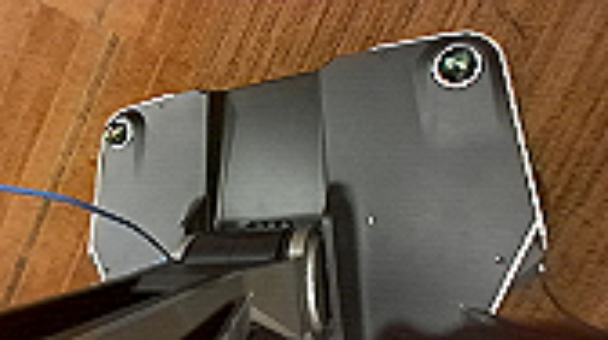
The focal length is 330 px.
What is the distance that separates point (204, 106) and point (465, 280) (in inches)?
17.38

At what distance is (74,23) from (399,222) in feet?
3.424

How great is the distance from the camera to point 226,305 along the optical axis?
0.226 m

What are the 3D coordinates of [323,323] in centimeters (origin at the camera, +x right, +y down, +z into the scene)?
(2.2, 16.2, 34.3)

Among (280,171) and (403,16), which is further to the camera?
(403,16)

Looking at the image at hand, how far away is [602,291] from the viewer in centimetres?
53.1

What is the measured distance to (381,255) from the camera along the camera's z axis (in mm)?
394

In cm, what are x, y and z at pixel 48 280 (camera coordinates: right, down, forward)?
(-73.9, 32.2, 94.9)

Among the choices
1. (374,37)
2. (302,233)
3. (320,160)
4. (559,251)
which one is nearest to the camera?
(302,233)

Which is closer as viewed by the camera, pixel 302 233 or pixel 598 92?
pixel 302 233

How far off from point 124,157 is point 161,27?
479mm

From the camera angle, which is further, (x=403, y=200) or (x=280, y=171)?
(x=280, y=171)

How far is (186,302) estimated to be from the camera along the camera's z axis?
0.191 m

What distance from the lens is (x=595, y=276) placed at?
53.8 centimetres

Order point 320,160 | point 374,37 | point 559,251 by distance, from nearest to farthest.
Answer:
point 320,160 < point 559,251 < point 374,37

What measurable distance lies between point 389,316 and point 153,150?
1.439ft

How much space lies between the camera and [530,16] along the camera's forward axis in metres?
0.593

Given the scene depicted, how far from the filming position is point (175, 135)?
1.768 ft

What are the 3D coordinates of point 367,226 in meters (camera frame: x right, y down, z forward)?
(0.079, 0.070, 0.405)

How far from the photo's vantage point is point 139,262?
1.730ft

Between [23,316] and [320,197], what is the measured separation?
0.331m

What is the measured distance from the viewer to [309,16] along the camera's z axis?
28.61 inches

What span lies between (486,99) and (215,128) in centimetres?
39.1
